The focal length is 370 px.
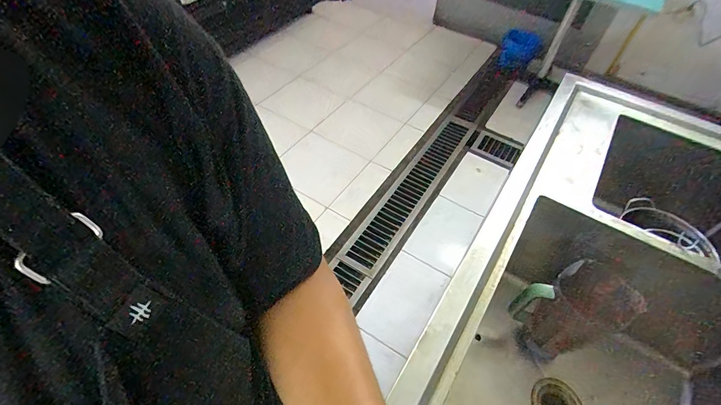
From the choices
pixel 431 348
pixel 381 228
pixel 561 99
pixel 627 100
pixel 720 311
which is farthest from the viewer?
pixel 381 228

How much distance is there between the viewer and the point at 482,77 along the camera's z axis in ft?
7.802

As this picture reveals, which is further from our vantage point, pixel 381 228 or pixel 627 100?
pixel 381 228

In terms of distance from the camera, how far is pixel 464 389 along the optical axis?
80.1 cm

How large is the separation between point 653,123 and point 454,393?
91.1 cm

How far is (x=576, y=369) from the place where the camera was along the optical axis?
83.1cm

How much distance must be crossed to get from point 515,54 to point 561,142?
1.308 m

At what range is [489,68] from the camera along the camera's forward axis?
2305 mm

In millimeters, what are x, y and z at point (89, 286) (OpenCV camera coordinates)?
(-189, 59, 257)

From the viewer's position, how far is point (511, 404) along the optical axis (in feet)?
2.585

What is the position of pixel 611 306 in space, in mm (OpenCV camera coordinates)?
(516, 213, 761)

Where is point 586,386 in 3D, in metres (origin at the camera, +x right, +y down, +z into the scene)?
(0.506, 0.411, 0.829)

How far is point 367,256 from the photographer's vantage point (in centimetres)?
163.5

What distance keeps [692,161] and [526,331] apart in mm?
768

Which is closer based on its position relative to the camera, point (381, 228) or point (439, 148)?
point (381, 228)

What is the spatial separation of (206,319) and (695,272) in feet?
2.908

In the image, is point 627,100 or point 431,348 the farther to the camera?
point 627,100

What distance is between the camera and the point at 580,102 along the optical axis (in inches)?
40.38

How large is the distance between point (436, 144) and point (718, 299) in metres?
1.407

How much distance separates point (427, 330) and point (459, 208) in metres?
1.342

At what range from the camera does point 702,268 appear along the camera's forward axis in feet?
2.330

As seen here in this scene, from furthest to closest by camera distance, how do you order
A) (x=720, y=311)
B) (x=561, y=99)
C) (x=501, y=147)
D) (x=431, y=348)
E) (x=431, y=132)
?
(x=501, y=147)
(x=431, y=132)
(x=561, y=99)
(x=720, y=311)
(x=431, y=348)

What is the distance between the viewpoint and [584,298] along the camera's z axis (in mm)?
788
